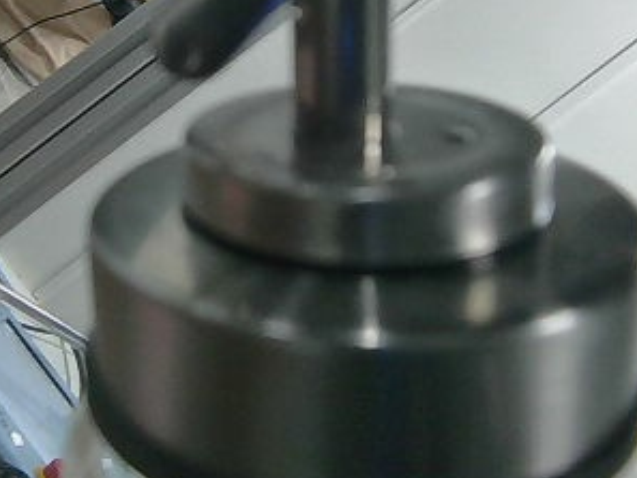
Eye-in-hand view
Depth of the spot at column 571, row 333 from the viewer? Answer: 22.1 cm
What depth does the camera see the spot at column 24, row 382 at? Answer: 102.8 cm
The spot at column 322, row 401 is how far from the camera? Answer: 20.4 cm
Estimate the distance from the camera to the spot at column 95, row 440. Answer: 25.6 cm
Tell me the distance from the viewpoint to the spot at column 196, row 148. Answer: 24.6 cm
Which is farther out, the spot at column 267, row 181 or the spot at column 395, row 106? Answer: The spot at column 395, row 106
